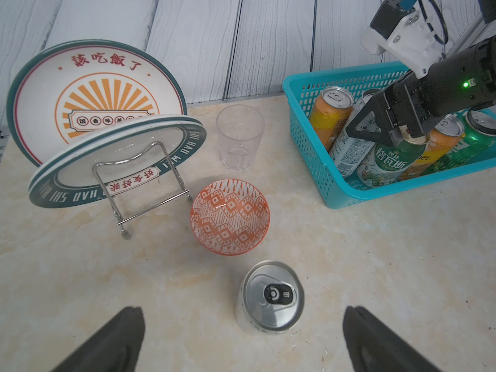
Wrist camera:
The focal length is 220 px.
**Question:** If the slim white can near column 269, row 296 and the green-and-cream can near column 389, row 165 were towed in a line straight toward the camera, would the green-and-cream can near column 389, row 165 be in front?
**Answer:** no

**Question:** Which direction should the green-and-cream can near column 389, row 165 be pushed, away from the camera or toward the camera, so it ends up the same distance from the lens as the slim white can near column 269, row 296?
**Answer:** toward the camera

**Question:** Does a band rising from the image's bottom edge touch the slim white can near column 269, row 296 before it touches the green-and-cream can near column 389, row 165?
**Answer:** yes

